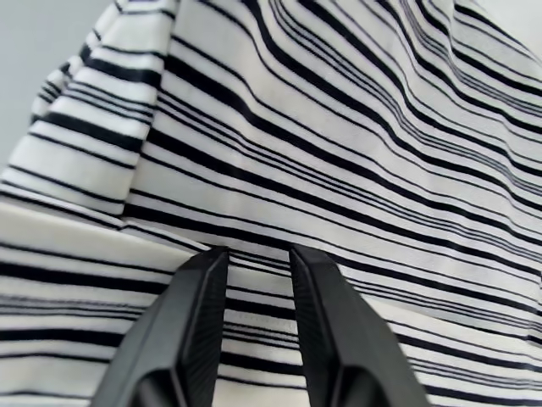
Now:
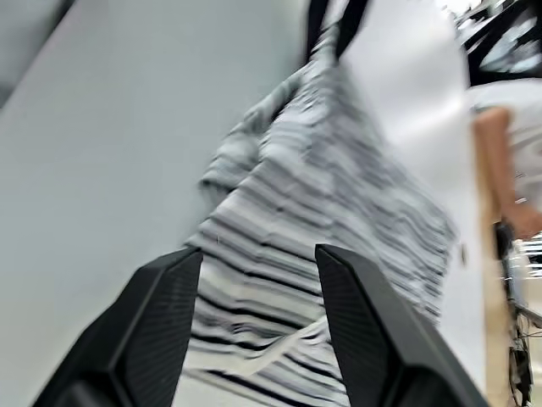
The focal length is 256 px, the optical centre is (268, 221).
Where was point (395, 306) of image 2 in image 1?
on the gripper
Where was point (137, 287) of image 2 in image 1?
on the gripper
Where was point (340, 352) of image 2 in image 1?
on the gripper
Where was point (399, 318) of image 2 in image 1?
on the gripper
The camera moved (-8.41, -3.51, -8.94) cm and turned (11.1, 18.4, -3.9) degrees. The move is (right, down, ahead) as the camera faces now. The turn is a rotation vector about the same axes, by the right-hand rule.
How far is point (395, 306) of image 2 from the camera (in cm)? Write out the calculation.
In image 1: it moves with the camera, so can't triangulate
Depth ≈ 6.0 cm
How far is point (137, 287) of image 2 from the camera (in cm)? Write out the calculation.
In image 1: it moves with the camera, so can't triangulate
Depth ≈ 6.6 cm
